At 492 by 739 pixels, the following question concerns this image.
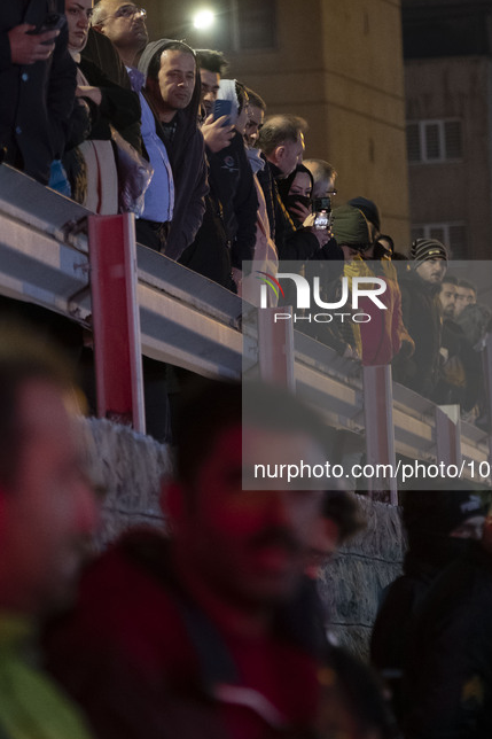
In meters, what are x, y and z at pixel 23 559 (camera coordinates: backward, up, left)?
(-4.03, -0.22, 0.25)

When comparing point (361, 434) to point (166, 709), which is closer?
point (166, 709)

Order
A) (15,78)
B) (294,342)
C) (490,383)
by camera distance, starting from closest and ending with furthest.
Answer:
(15,78), (294,342), (490,383)

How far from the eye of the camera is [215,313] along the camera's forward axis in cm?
1417

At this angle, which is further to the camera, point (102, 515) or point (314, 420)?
point (102, 515)

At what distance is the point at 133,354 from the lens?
420 inches

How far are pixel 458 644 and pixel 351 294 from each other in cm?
1051

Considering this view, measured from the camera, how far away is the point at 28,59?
41.3 feet

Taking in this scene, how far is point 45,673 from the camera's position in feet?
15.1

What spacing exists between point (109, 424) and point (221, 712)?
167 inches

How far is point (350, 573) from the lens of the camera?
13.9m

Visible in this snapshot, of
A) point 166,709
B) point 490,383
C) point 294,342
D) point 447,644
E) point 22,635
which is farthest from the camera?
point 490,383

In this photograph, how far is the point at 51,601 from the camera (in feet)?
13.4

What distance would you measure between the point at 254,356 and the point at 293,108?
164 feet

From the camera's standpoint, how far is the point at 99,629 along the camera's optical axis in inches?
192

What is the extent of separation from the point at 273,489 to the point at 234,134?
12327 mm

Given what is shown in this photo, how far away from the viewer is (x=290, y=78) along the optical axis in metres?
65.1

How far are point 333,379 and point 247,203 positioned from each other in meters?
1.38

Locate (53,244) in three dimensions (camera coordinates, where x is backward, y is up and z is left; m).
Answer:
(-11.11, 0.39, 0.60)

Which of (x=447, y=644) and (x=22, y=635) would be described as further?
(x=447, y=644)

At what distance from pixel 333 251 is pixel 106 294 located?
10.0m

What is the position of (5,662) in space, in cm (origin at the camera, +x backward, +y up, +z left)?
(-402, -33, 27)

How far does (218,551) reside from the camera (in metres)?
5.26
